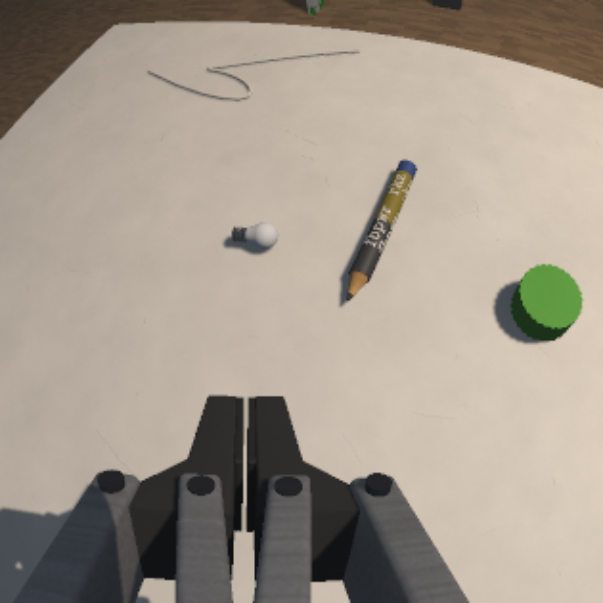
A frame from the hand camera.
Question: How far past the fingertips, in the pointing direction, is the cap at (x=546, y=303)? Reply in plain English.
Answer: The approach depth from the fingertips to the cap at (x=546, y=303) is about 6.2in.

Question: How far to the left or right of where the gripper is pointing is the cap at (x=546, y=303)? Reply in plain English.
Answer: I need to move sideways to line up with the cap at (x=546, y=303), and the move is 7.9in right.

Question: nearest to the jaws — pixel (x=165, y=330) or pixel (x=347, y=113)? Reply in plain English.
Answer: The hand is nearer to either pixel (x=165, y=330) or pixel (x=347, y=113), and that one is pixel (x=165, y=330).

